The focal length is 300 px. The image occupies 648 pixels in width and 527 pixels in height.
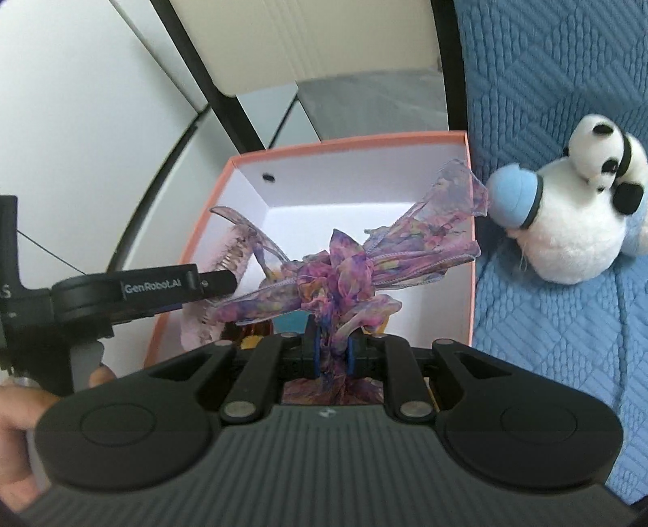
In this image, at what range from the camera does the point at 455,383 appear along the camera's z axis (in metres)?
0.068

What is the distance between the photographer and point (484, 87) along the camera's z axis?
19.8cm

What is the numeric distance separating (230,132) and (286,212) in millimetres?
138

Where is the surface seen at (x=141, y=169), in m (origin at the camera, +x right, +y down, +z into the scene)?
(-0.290, -0.139, 0.387)

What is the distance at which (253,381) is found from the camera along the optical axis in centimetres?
6.8

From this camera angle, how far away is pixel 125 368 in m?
0.382

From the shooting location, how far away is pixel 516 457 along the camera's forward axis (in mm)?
39

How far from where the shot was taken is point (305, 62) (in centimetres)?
25.5

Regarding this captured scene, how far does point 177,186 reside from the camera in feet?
1.476

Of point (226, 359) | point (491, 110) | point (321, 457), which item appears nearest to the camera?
point (321, 457)

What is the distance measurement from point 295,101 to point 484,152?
0.644m

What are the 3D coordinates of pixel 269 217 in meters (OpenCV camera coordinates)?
(-0.082, -0.058, 0.409)

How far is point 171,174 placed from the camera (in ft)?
1.436

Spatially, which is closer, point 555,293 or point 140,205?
point 555,293

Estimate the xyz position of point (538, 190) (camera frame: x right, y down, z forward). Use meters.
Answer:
(0.178, -0.059, 0.207)

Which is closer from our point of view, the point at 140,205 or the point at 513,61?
the point at 513,61

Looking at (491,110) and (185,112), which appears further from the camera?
(185,112)

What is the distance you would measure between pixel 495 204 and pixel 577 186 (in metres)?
0.084

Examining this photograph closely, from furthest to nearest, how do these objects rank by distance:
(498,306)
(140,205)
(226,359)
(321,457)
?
(140,205) > (498,306) > (226,359) > (321,457)

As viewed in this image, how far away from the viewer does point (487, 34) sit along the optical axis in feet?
0.515

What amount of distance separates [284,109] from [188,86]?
31.3 centimetres

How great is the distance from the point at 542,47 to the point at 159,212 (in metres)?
0.520

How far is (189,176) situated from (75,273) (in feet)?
0.833
